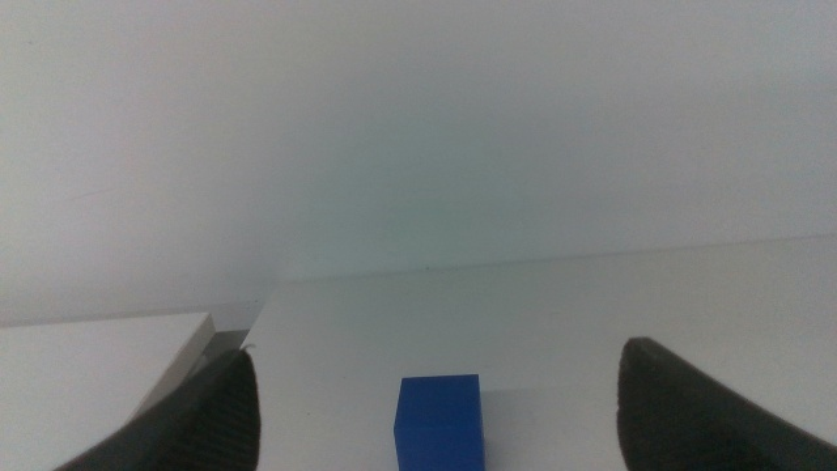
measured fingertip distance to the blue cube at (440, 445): 23.8 centimeters
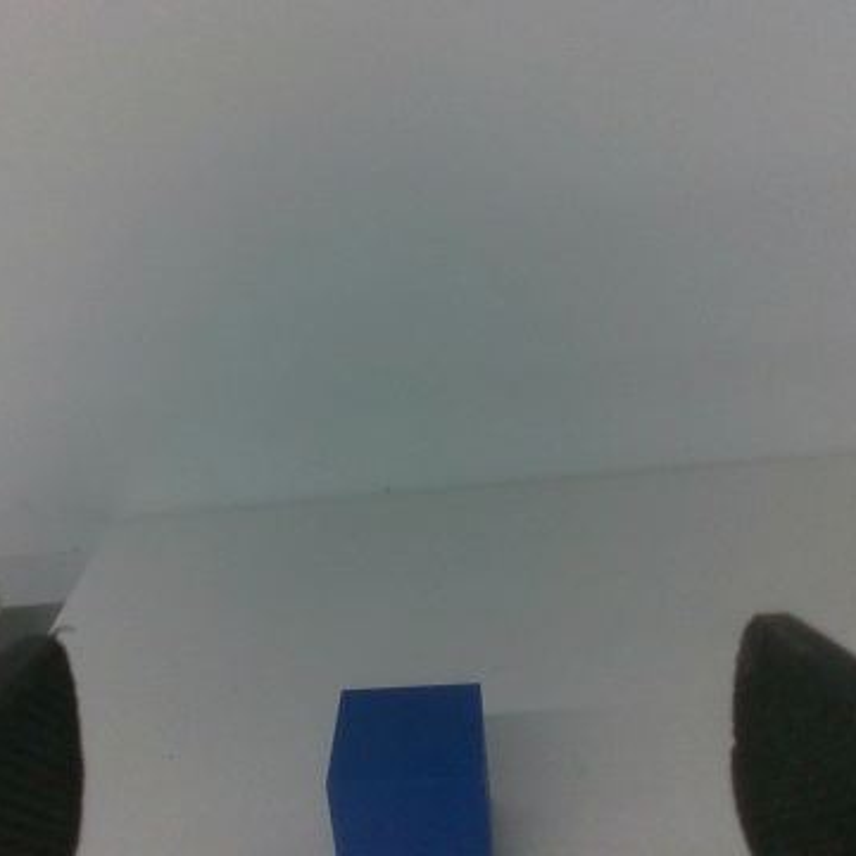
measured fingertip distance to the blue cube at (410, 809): 23.8 centimeters
